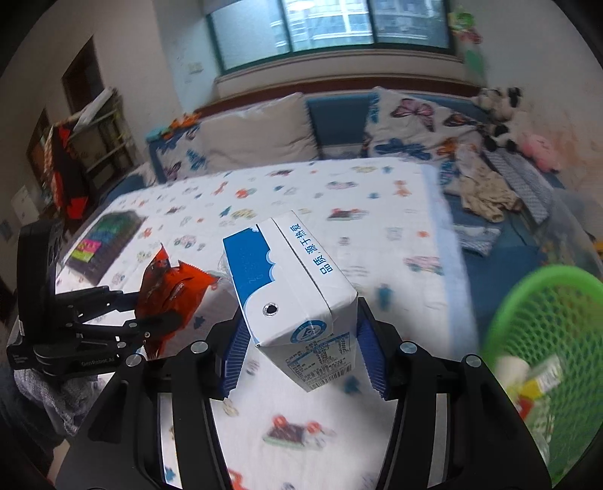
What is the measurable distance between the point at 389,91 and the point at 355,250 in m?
0.97

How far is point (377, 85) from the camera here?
3.573 ft

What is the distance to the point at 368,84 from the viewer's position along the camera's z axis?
1102mm

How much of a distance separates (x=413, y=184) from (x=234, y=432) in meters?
0.43

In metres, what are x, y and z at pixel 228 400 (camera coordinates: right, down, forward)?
(-0.069, 0.145, 0.172)

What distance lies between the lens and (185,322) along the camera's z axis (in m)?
0.18

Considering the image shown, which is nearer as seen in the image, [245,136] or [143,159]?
[245,136]

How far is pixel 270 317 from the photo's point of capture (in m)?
0.08

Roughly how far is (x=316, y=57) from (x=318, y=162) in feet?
4.86

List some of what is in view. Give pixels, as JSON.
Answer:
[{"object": "green mesh basket", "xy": [542, 339]}]

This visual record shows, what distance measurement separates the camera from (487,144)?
777mm

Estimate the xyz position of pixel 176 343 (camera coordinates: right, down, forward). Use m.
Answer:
(-0.146, 0.115, 0.222)

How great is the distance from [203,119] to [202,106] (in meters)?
0.34

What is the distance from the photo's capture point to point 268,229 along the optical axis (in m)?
0.12

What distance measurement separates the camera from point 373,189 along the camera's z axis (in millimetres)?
374

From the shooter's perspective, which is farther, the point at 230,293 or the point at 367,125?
the point at 367,125

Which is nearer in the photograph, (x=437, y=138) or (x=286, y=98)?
(x=437, y=138)

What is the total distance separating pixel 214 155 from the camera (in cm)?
111.9
